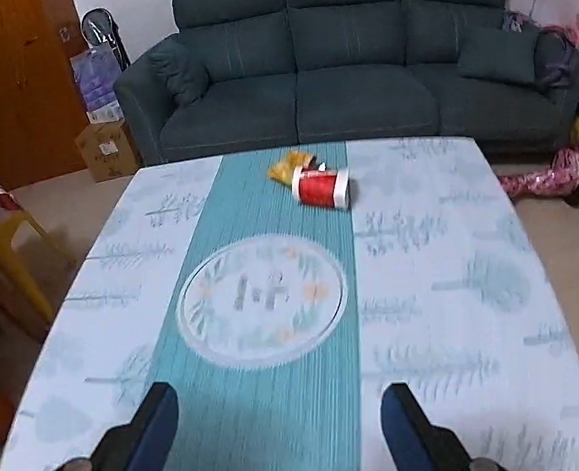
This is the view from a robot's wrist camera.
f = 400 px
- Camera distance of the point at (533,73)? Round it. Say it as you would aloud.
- five feet
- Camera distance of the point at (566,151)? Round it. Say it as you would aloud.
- five feet
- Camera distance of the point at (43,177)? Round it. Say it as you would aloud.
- eight feet
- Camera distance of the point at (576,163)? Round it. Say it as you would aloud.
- four feet
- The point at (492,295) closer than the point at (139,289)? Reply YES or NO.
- YES
